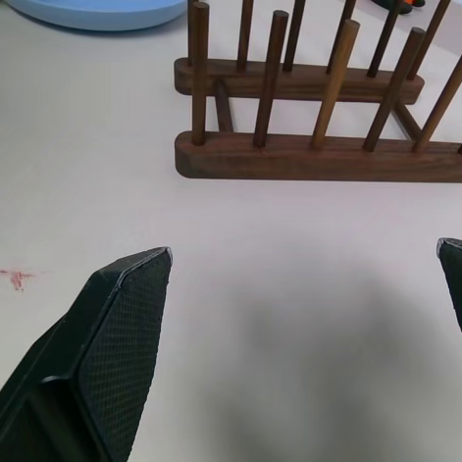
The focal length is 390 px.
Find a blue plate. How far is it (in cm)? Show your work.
Location: (94, 15)
Opposite edges: (30, 15), (178, 15)
Span in the image = 178 − 30 = 148 px
Actual span ≈ 11.9 cm
Distance = focal length × actual span / span in the image = 390 × 11.9 / 148 = 31.4 cm
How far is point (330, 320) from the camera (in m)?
0.174
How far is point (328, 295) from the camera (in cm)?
18.3
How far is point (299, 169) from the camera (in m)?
0.233
